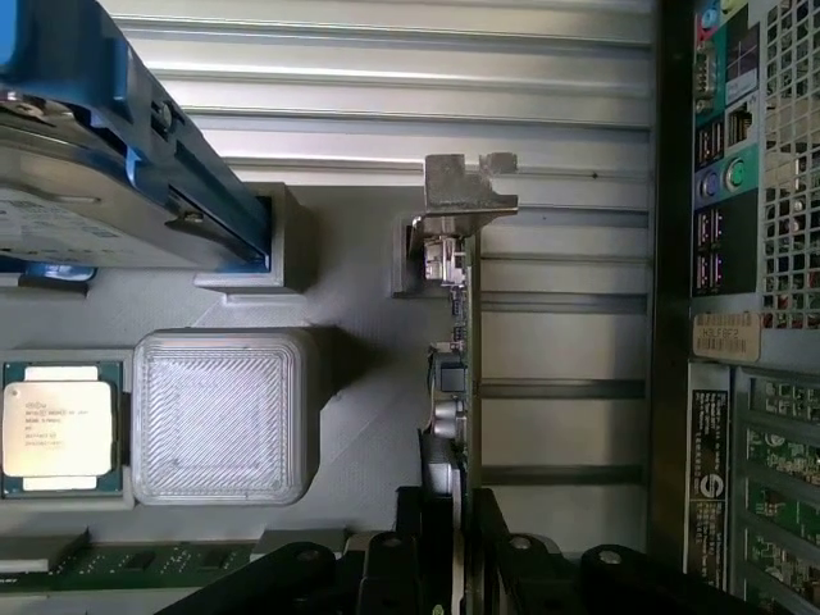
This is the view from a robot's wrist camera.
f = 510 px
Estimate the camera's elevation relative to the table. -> 8.9 inches
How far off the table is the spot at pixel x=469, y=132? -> 0.0 inches
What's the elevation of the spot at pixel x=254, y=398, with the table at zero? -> 5.7 inches
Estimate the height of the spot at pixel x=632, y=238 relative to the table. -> 0.0 inches
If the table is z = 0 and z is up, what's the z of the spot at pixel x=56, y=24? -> 6.2 inches
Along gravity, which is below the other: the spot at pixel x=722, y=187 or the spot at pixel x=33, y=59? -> the spot at pixel x=722, y=187
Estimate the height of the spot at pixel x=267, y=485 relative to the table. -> 5.7 inches
